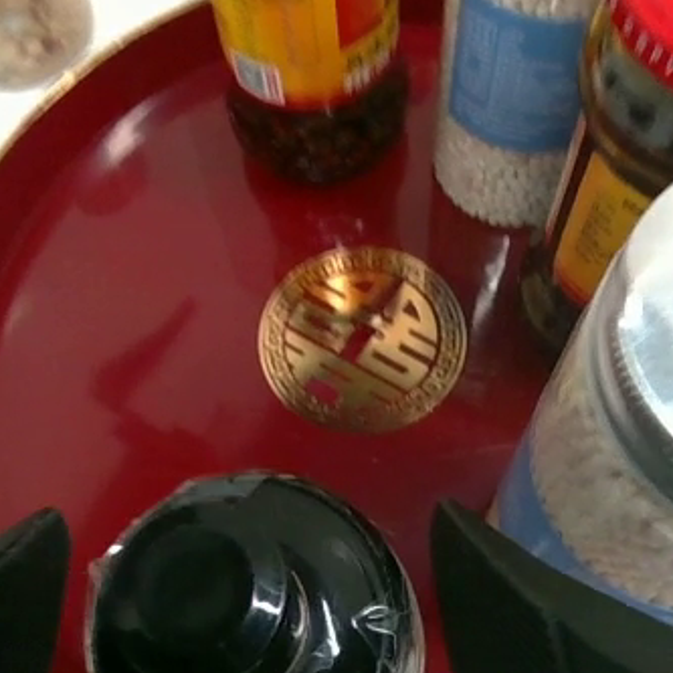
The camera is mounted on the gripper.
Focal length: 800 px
1. is there a gold emblem here
Yes
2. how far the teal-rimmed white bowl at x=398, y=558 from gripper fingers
This photo doesn't show any teal-rimmed white bowl.
